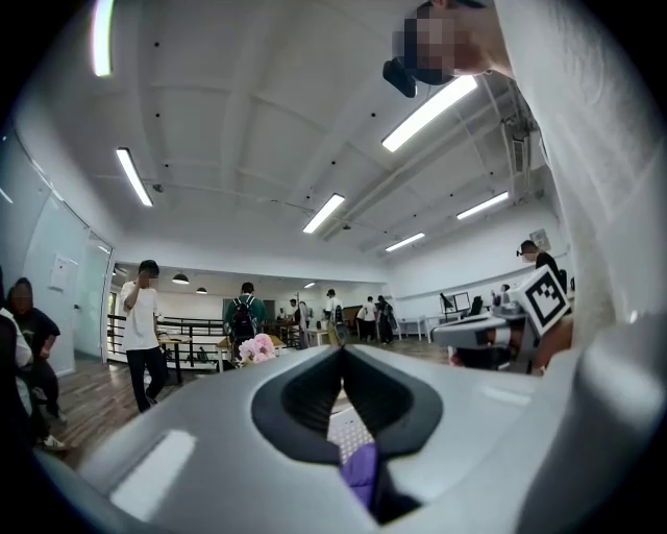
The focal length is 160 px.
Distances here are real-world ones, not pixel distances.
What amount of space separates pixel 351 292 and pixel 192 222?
15.965 feet

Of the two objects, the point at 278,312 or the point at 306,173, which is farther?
the point at 278,312

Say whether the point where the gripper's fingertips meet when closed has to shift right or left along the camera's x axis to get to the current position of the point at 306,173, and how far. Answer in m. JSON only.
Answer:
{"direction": "left", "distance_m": 0.533}

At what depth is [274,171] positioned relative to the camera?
2.536m

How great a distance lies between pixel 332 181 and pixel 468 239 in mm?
3874

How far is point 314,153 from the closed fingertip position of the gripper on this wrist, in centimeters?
293.1

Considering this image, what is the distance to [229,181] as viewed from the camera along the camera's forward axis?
2.539m

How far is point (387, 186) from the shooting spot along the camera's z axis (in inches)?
110.05

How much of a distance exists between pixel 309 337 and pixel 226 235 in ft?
10.035

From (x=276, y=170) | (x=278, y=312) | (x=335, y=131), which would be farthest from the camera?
(x=278, y=312)

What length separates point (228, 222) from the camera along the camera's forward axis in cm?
325.6

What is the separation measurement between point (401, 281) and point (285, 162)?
461.2cm

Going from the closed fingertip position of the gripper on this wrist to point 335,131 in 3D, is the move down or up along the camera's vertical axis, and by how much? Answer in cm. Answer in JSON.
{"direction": "up", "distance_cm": 205.3}

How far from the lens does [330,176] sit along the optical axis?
106.74 inches

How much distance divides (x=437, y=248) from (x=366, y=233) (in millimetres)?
2206

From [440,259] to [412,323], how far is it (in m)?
2.172

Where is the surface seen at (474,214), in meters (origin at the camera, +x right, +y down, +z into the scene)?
(3.648, -1.380, 3.219)

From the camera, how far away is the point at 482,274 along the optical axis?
126.76 inches

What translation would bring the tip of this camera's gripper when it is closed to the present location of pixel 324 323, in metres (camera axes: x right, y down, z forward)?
(-0.274, 1.351, 3.624)

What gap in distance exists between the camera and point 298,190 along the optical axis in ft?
9.786

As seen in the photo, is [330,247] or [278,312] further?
[278,312]

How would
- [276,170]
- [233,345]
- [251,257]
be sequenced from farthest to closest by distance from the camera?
[251,257] > [276,170] > [233,345]

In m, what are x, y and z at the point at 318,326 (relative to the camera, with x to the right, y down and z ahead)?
(-0.446, 1.574, 3.945)

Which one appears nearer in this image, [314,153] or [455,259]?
[314,153]

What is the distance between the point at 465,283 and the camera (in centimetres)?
354.5

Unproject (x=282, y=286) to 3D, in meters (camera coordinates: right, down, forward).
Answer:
(-1.867, 0.693, 5.412)

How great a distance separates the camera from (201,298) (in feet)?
14.015
